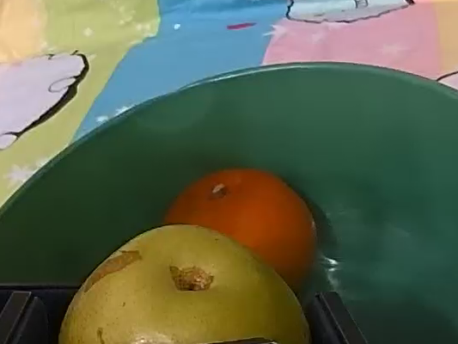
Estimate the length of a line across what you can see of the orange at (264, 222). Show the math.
Actual span ~ 5.6 cm
Edges: (191, 184), (314, 248)
Span in the image = sqrt((314 - 191)**2 + (248 - 184)**2) = 139 px
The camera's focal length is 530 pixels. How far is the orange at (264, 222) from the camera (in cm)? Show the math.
Distance from the camera = focal length * actual span / span in the image = 530 * 5.6 / 139 = 21.4 cm
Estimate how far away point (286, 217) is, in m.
0.195
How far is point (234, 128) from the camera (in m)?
0.223
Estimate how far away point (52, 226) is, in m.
0.215
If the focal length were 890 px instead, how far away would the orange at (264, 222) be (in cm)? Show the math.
Distance from the camera = focal length * actual span / span in the image = 890 * 5.6 / 139 = 35.9 cm
